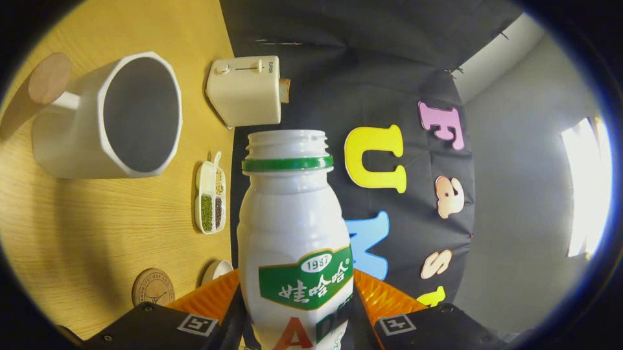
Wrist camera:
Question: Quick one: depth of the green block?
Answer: I can't spot any green block.

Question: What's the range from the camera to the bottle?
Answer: Estimated at 8.0 centimeters.

